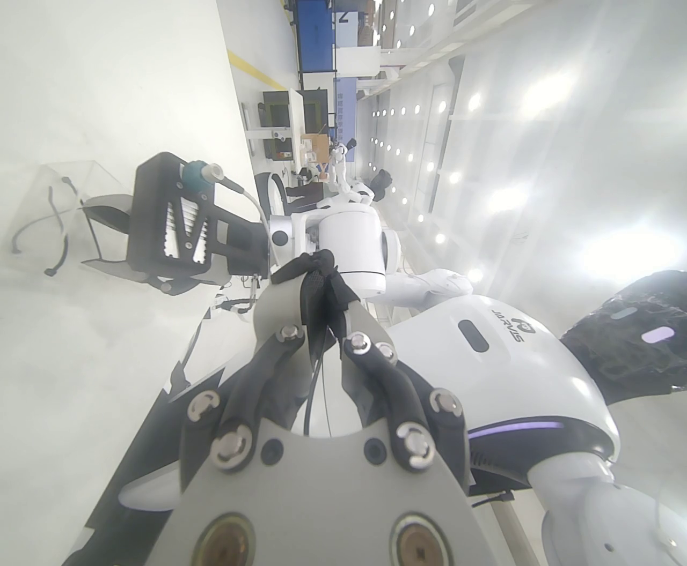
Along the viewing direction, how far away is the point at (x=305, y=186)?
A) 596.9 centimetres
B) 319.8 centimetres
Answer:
B
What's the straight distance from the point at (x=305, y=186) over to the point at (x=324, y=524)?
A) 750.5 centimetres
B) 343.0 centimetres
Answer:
B
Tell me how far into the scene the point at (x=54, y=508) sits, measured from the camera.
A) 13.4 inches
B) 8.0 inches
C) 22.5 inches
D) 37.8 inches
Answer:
B
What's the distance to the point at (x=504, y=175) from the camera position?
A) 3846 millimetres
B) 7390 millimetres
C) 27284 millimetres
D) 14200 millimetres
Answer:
A
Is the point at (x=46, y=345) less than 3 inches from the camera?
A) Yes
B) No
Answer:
B
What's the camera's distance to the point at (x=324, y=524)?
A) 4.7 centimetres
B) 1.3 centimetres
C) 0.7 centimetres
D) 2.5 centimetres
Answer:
A
